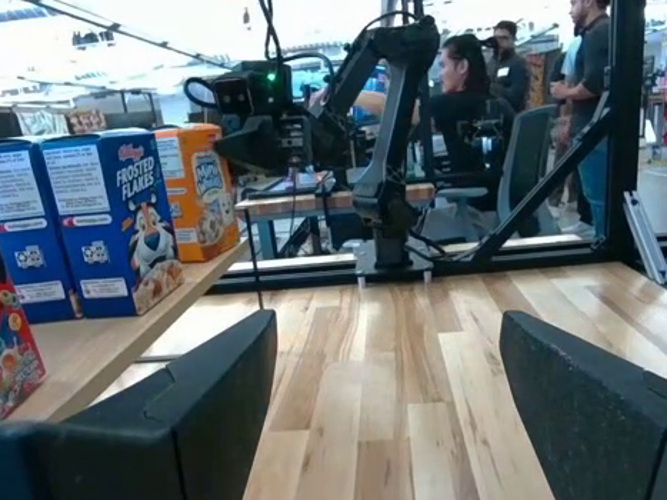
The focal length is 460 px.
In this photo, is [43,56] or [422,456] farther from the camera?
[43,56]

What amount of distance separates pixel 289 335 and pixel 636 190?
568 millimetres

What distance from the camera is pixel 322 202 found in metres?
1.858

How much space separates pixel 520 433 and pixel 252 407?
1.159ft

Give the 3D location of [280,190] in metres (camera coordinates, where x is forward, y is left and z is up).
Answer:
(1.995, 0.224, 0.253)

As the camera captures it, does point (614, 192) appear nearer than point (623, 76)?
No

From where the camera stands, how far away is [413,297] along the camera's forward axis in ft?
2.246

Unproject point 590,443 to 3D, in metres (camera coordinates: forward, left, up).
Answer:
(0.071, -0.041, -0.031)

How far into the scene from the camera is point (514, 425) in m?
0.384

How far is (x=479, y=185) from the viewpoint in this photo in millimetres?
2062

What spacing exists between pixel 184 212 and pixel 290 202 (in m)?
1.475

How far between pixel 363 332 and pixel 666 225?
149.51 inches

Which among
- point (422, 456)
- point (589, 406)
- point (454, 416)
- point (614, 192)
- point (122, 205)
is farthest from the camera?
point (614, 192)

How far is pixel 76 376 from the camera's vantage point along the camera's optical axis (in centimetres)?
24.7

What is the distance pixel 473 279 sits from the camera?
0.727m

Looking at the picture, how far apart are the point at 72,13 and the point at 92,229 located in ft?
15.112

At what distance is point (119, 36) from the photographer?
4033mm

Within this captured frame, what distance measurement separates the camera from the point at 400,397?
0.445 m

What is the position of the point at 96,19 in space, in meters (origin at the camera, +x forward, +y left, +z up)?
(3.976, 2.003, 1.952)

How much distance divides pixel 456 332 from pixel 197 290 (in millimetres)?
326

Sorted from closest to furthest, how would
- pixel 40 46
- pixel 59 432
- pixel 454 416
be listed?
pixel 59 432, pixel 454 416, pixel 40 46

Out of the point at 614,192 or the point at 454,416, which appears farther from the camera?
the point at 614,192

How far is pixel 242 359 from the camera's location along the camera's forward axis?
0.268 ft
